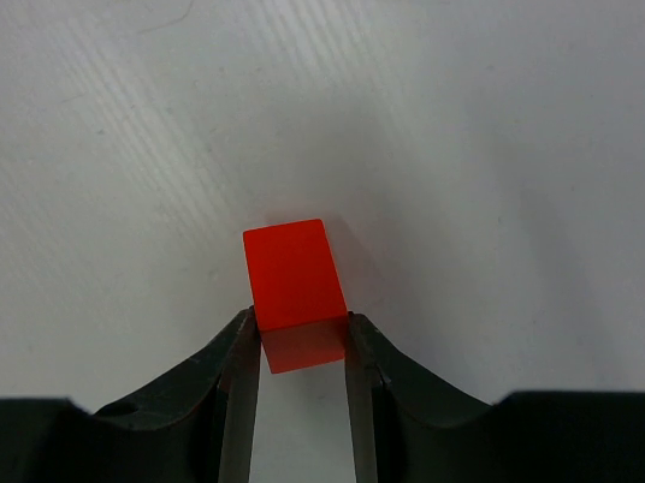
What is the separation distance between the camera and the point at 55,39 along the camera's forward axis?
145 mm

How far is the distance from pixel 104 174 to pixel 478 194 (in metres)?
0.125

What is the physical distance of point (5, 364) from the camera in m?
0.173

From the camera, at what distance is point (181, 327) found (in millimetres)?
171

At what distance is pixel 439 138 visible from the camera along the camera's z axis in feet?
0.510

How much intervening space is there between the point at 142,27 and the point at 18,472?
0.478 ft

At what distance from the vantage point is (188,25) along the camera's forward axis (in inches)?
5.72

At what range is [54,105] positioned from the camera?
0.493 feet

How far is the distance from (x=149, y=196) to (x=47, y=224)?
1.51 inches

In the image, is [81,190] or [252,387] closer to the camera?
[252,387]

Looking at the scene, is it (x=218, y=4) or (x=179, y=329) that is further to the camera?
(x=179, y=329)

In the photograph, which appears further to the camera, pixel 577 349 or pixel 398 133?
pixel 577 349

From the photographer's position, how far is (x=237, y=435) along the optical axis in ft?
0.292

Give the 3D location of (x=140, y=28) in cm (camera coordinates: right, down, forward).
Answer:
(-5.6, -6.6, 14.5)

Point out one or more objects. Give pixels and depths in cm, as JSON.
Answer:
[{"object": "block", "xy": [294, 276], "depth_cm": 13.6}]

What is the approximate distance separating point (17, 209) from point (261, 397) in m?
0.110

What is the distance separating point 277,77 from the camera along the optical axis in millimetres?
150

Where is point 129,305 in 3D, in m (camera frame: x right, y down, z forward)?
(-0.070, 0.023, 0.168)
